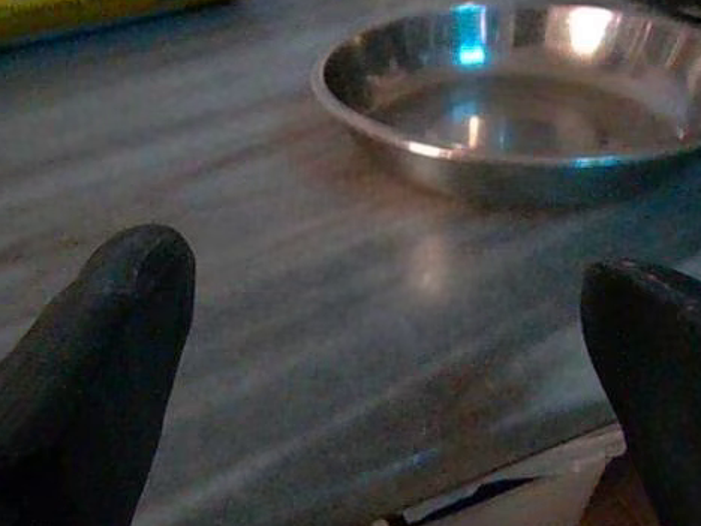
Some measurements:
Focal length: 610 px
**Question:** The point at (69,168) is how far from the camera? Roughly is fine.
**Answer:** roughly 231mm

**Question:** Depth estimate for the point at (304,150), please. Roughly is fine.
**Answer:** roughly 228mm

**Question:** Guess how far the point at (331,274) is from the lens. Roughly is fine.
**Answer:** roughly 170mm

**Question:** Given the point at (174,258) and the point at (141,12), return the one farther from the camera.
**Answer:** the point at (141,12)

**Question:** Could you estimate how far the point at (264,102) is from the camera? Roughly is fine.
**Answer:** roughly 265mm

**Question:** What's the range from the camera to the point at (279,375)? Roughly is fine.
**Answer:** roughly 143mm

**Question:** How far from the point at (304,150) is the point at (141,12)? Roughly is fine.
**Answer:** roughly 215mm

